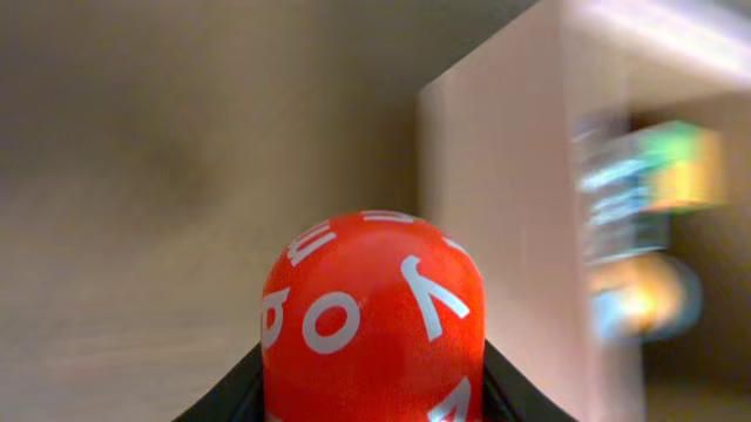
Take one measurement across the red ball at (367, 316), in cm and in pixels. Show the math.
Actual size ≈ 4.4 cm
Opposite edges: (262, 316), (484, 316)
Size in pixels = 484 − 262 = 222 px
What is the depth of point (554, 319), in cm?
13.7
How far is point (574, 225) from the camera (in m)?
0.133
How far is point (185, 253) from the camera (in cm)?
16.9
